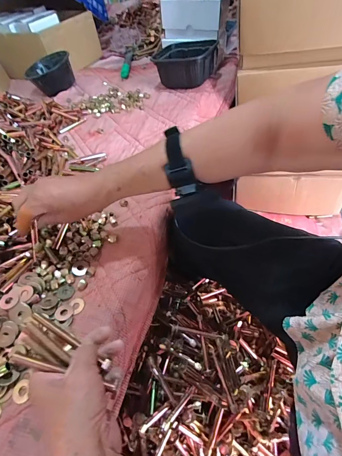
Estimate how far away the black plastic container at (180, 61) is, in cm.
77.4
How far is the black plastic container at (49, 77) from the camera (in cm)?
88.6
